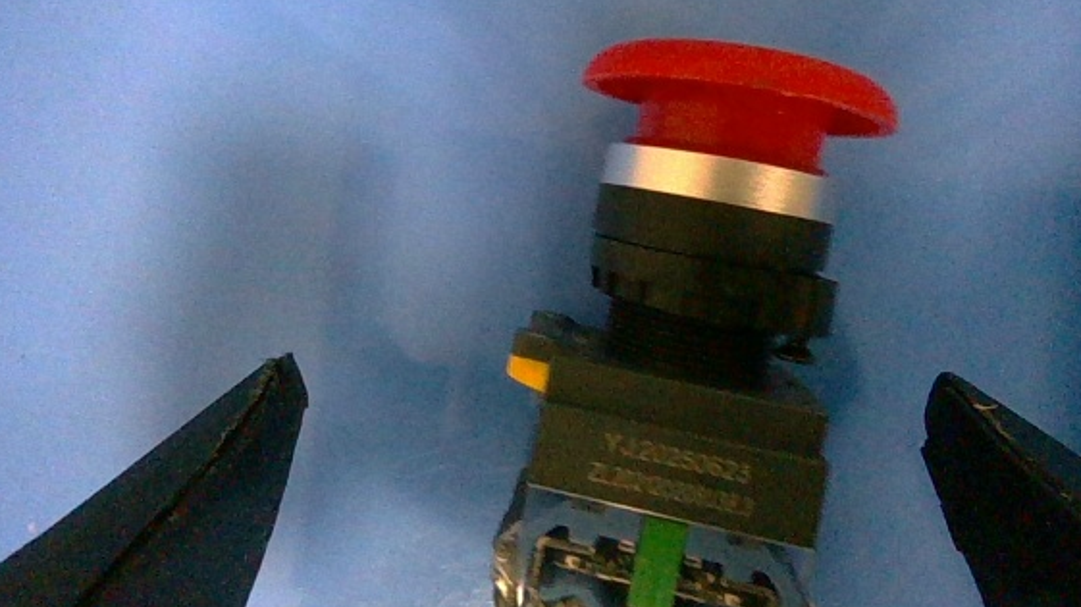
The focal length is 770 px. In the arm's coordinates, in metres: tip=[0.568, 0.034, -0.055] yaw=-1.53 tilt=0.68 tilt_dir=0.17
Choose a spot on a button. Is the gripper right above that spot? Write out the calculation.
Button: pixel (708, 311)
Spot straight below the gripper: (598, 366)
Gap right in the image ≈ 0.011 m
Gap up in the image ≈ 0.007 m
Image right, in the arm's axes = (cos(yaw), sin(yaw)) = (cos(-1.53), sin(-1.53)) = (0.041, -0.999)
Image up, in the arm's axes = (-sin(yaw), cos(yaw)) = (0.999, 0.041)
Move = gap right * image right + gap up * image up = 0.011 * (0.041, -0.999) + 0.007 * (0.999, 0.041) = (0.007, -0.011) m
Goal = tip + move = (0.568, 0.034) + (0.007, -0.011) = (0.575, 0.023) m
Distance to move = sqrt(0.007^2 + (-0.011)^2) = 0.013 m
Lined up (within 0.02 m)? 0.013 < 0.02, so yes
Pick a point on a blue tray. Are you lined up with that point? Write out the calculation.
Blue tray: pixel (205, 114)
Spot straight below the gripper: (598, 366)
Gap right in the image ≈ -0.066 m
Gap up in the image ≈ 0.038 m
Image right, in the arm's axes = (cos(yaw), sin(yaw)) = (cos(-1.53), sin(-1.53)) = (0.041, -0.999)
Image up, in the arm's axes = (-sin(yaw), cos(yaw)) = (0.999, 0.041)
Move = gap right * image right + gap up * image up = -0.066 * (0.041, -0.999) + 0.038 * (0.999, 0.041) = (0.035, 0.067) m
Goal = tip + move = (0.568, 0.034) + (0.035, 0.067) = (0.603, 0.101) m
Distance to move = sqrt(0.035^2 + 0.067^2) = 0.076 m
Lined up (within 0.02 m)? 0.076 >= 0.02, so no
